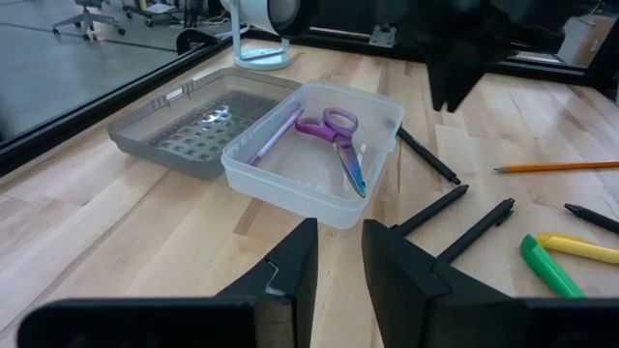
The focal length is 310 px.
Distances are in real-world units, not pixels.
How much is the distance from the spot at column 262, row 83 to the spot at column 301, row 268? I get 41.4 cm.
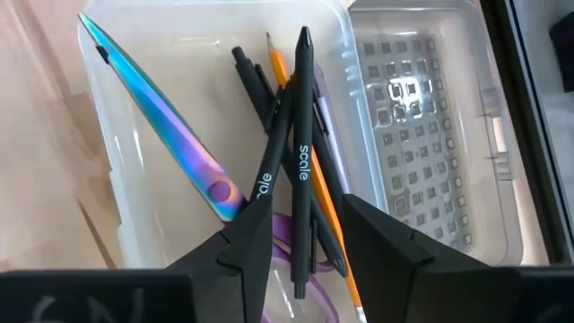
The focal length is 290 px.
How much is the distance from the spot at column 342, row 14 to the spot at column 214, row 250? I get 15.0 cm.
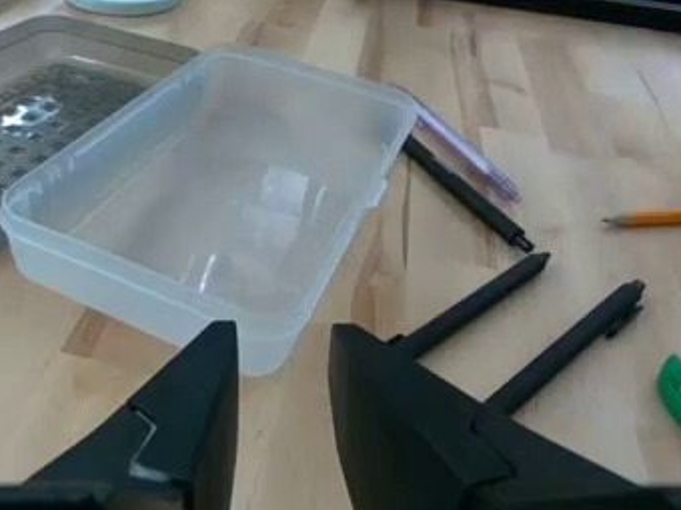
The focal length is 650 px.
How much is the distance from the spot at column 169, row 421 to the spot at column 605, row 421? I get 23.8 cm.
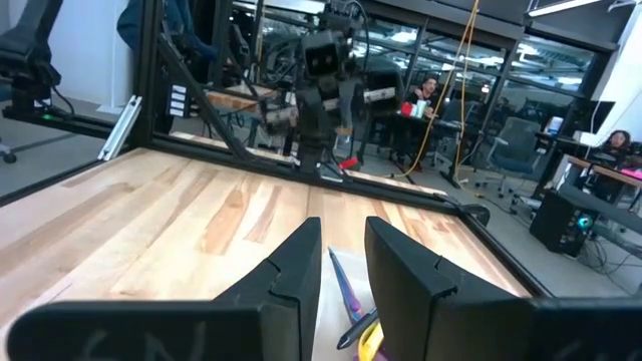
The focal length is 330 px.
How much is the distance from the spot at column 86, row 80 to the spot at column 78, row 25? I get 55.4 cm.
